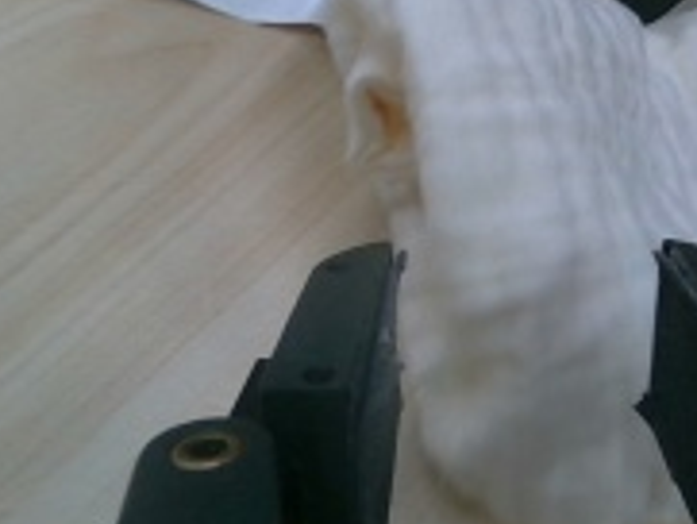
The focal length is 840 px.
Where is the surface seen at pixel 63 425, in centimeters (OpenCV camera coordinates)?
(-4.5, 2.6, 13.8)

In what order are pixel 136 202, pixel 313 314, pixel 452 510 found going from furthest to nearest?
pixel 136 202 → pixel 452 510 → pixel 313 314

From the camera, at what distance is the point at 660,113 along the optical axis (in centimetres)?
17.3

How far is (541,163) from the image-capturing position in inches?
4.68

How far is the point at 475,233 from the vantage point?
104 mm

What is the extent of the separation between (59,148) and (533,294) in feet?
0.34

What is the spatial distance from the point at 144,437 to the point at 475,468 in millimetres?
57

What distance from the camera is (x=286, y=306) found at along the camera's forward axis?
0.504 feet

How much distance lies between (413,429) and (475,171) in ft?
0.16

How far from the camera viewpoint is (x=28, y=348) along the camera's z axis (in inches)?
5.67

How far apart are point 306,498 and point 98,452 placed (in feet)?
0.24

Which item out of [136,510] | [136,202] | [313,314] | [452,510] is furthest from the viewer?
[136,202]

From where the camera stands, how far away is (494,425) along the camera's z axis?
0.10 metres

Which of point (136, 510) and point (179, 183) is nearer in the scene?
point (136, 510)

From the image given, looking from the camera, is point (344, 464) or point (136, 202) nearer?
point (344, 464)

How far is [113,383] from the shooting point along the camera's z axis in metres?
0.14

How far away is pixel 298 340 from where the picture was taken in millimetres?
81

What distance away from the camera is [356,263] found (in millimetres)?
96

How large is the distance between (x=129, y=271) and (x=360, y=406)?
91 millimetres

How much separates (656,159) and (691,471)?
9.4 cm

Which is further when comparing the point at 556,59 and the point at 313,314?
the point at 556,59

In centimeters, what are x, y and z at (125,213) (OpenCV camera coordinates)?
(-4.1, -0.9, 16.0)

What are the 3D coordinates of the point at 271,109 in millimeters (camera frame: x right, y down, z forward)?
(-16, -32, 178)
